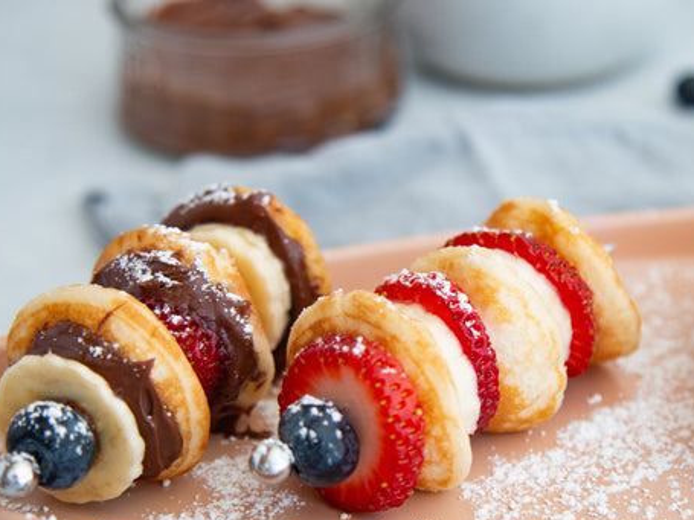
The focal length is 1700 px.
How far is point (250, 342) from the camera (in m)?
0.351
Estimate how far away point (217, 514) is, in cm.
33.5
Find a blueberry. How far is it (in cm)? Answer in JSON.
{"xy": [319, 441], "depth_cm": 31.8}
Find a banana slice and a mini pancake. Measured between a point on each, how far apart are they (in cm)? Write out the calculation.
Banana slice: at (95, 407), depth ≈ 32.2 cm
Mini pancake: at (133, 348), depth ≈ 32.4 cm
Offset across the image ≈ 1.3 cm
Depth offset = 32.4 - 32.2 = 0.2 cm
Straight-line distance = sqrt(offset across the image^2 + depth offset^2) = sqrt(1.3^2 + 0.2^2) = 1.3 cm
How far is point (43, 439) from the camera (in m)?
0.314
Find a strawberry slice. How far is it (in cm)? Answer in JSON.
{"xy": [366, 415], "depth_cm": 32.3}
